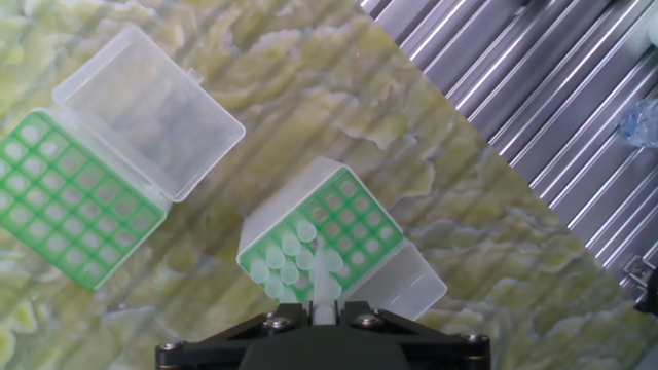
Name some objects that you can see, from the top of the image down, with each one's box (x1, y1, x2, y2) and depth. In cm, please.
- green pipette tip box: [0, 26, 246, 290], 35.5 cm
- green pipette tip box: [237, 157, 445, 319], 40.7 cm

